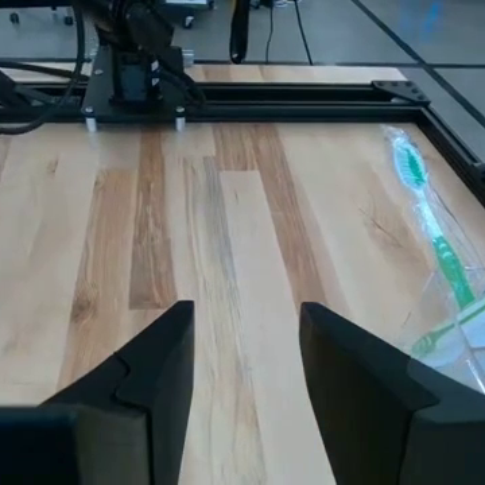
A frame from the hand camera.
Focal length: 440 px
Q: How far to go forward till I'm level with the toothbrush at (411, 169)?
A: 15.1 centimeters
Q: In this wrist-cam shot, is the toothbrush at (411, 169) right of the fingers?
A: yes
